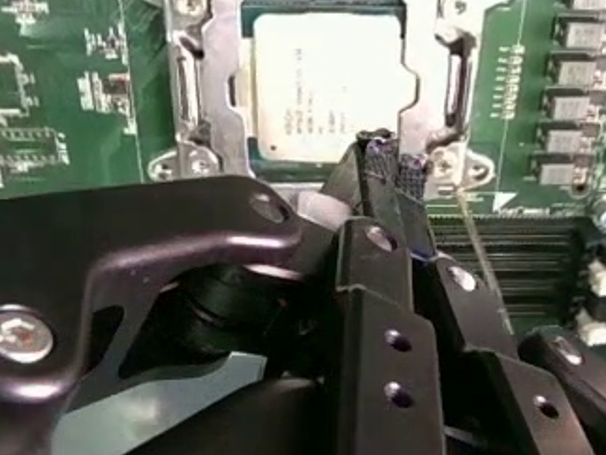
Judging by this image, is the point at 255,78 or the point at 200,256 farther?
the point at 255,78

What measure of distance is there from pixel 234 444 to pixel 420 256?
0.063m

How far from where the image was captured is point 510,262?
237 millimetres

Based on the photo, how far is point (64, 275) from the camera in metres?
0.082

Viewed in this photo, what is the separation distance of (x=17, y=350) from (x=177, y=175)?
15.5cm

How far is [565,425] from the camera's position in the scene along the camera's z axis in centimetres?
9.4

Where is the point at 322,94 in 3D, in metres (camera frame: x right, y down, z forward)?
(0.005, -0.036, 0.202)

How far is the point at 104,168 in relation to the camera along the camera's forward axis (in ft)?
0.731

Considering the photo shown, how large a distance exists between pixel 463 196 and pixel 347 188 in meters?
0.081

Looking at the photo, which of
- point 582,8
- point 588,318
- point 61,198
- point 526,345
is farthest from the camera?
point 588,318

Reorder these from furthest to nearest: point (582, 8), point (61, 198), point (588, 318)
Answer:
point (588, 318), point (582, 8), point (61, 198)

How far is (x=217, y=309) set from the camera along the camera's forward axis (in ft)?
0.364

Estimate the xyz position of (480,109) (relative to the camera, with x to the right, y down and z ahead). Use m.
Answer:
(0.051, -0.034, 0.212)

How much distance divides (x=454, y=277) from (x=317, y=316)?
3.1 centimetres

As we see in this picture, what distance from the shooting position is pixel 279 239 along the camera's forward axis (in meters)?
0.110

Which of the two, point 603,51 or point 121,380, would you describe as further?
point 603,51

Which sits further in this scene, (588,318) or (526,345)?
(588,318)

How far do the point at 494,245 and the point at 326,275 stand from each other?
0.131 meters

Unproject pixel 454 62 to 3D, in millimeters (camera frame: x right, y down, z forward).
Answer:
(41, -44, 200)

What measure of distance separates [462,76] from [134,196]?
125 millimetres

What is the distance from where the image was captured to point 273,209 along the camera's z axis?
0.117 meters

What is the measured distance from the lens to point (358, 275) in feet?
0.366

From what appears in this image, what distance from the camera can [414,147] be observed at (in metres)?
0.210
